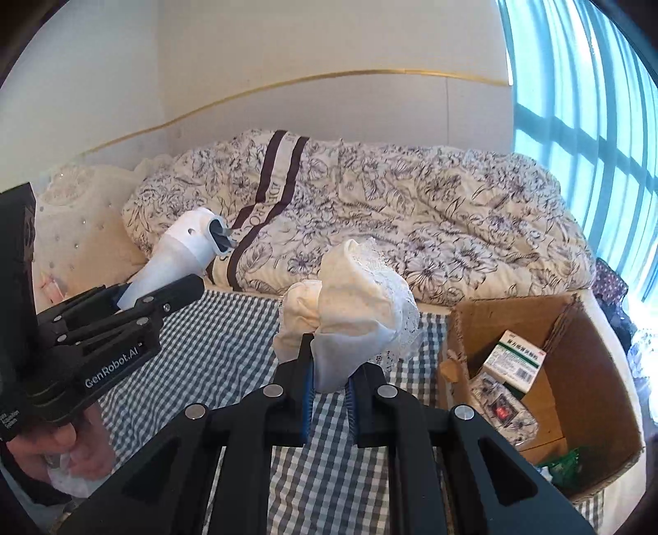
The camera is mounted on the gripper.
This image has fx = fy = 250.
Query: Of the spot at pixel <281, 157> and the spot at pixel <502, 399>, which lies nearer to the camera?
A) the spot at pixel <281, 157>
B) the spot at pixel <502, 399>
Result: B
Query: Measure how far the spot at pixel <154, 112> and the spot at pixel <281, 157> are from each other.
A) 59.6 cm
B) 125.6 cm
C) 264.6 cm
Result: B
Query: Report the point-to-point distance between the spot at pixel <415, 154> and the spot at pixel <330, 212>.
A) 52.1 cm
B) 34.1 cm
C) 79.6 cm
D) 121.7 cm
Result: B
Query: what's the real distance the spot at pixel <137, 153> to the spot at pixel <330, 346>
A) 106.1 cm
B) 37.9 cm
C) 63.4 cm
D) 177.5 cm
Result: D
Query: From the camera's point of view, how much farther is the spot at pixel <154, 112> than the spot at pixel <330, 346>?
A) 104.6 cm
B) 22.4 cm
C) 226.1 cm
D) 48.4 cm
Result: A
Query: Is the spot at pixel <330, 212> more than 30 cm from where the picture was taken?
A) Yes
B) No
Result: A
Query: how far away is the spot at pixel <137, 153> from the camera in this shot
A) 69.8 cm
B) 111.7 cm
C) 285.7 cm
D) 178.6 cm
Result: B
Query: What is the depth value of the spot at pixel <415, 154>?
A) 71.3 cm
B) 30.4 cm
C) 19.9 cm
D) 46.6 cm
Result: A
